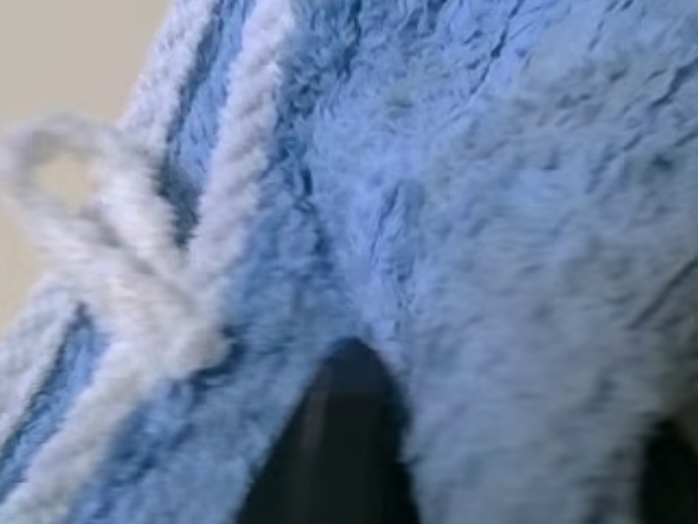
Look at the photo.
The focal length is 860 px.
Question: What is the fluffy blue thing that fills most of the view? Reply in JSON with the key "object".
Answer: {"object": "fabric"}

Question: i need the depth for the rag at pixel (592, 114)
Roughly is fine.
Answer: The camera is 11 cm from the rag at pixel (592, 114).

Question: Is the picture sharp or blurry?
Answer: The picture is blurry and soft, with little crisp detail.

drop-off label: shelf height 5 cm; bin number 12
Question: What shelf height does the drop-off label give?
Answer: 5 cm

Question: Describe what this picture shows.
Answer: A close-up of fluffy blue fabric with thick white cord-like trim and a white loop on the left, with dark gripper parts at the bottom edge.

Question: What's the camera depth reading for the surface at (246, 459)? Roughly is fine.
Answer: I'd say 12 cm.

